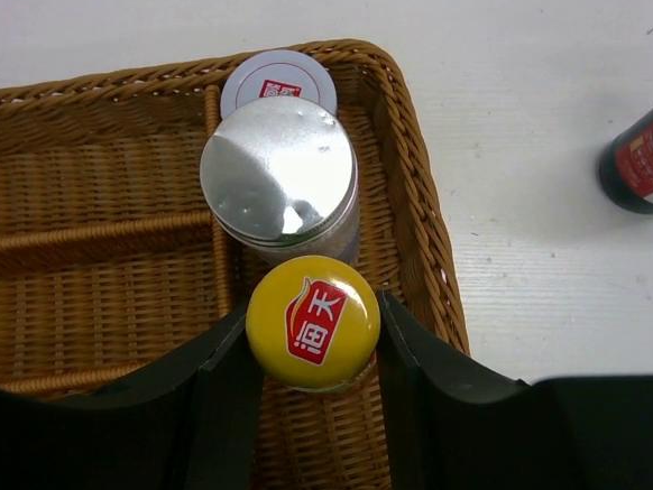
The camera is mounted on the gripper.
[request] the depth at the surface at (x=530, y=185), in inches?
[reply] 12.5
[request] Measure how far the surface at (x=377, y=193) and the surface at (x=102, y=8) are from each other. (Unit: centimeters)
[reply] 28.6
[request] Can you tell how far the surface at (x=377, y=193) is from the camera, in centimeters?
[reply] 31.3
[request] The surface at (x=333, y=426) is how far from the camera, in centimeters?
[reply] 27.9
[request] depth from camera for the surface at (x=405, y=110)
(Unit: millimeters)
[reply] 270
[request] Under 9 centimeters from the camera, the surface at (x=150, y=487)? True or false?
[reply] True
